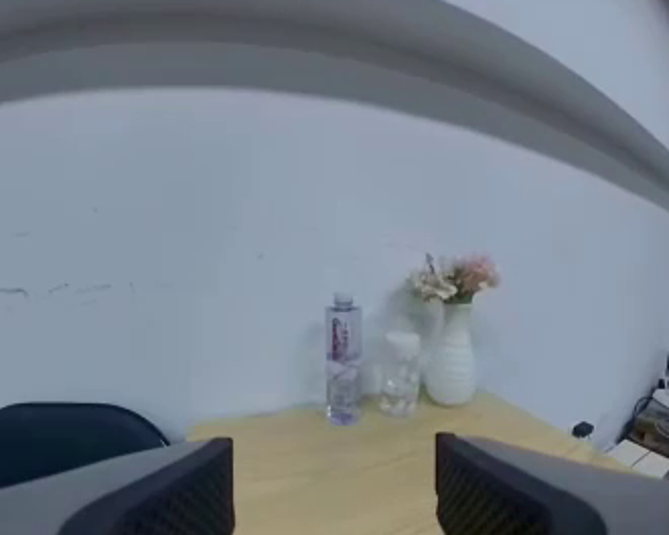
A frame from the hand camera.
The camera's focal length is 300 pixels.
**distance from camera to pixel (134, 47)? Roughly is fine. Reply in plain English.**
The z-distance from the camera to pixel (134, 47) is 43 centimeters.

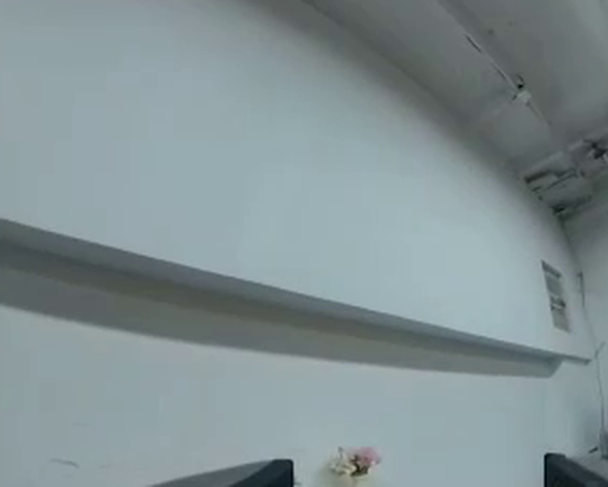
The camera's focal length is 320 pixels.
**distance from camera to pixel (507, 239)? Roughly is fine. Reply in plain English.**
The z-distance from the camera to pixel (507, 239) is 180 centimeters.

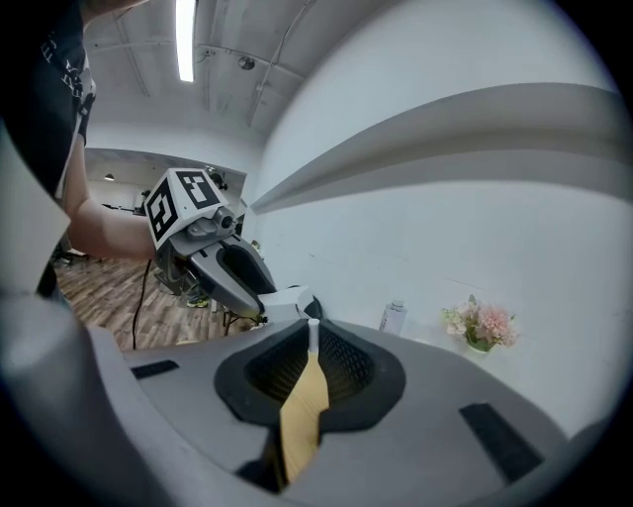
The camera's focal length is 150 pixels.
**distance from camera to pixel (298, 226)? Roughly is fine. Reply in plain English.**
The z-distance from the camera to pixel (298, 226) is 111 centimeters.

